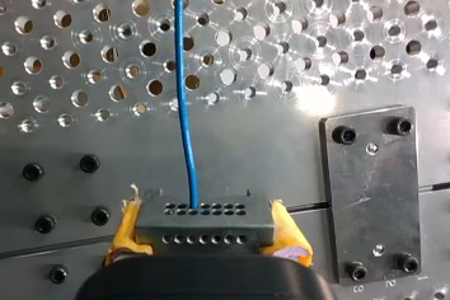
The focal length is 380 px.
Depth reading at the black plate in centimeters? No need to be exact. roughly 22 cm
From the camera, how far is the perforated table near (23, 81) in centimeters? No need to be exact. roughly 20 cm
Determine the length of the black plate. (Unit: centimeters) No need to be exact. roughly 10 cm
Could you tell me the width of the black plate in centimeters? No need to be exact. roughly 5 cm
